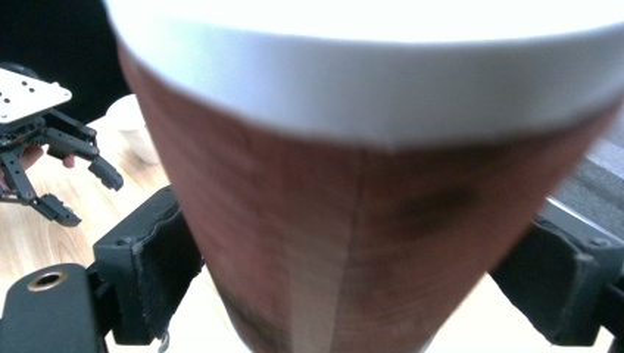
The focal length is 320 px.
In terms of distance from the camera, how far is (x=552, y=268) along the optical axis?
6.7cm

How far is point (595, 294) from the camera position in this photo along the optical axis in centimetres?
6.4

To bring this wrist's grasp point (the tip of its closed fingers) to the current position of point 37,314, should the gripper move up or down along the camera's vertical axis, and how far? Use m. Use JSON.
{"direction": "down", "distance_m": 0.016}

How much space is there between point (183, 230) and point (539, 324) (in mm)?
84

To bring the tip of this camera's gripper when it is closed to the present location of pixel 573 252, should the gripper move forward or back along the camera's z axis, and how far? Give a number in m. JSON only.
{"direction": "back", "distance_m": 0.050}

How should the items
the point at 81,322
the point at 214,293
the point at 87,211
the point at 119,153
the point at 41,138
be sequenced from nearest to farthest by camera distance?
the point at 81,322, the point at 41,138, the point at 214,293, the point at 87,211, the point at 119,153

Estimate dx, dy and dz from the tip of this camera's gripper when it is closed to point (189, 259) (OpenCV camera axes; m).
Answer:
(-0.039, 0.014, -0.033)

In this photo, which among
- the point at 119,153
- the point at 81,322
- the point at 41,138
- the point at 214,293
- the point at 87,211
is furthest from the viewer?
the point at 119,153

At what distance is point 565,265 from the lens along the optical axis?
64 mm

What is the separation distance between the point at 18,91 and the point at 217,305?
28.3cm

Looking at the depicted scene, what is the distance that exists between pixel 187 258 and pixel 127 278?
0.016 metres

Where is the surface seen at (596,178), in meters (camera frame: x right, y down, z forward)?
(1.134, 0.010, 1.260)

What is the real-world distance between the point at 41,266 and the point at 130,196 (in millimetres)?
134

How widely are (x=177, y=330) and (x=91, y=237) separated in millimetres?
188

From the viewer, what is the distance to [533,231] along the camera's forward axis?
0.070m

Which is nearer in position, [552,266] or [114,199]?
[552,266]

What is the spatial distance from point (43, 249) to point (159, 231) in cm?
49.3

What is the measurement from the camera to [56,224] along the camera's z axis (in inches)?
17.65

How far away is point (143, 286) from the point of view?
6.5 centimetres

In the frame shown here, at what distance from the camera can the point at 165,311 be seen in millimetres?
72

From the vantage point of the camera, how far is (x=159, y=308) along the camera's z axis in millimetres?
70

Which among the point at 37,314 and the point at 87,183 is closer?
the point at 37,314

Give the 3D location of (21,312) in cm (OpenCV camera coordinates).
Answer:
(-4.8, 2.3, 5.3)

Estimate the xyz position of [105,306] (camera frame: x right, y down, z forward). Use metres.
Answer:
(-0.040, 0.025, 0.062)

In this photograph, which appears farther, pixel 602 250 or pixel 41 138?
pixel 41 138

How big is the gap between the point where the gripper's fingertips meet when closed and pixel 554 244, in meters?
0.063

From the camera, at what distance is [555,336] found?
0.068m
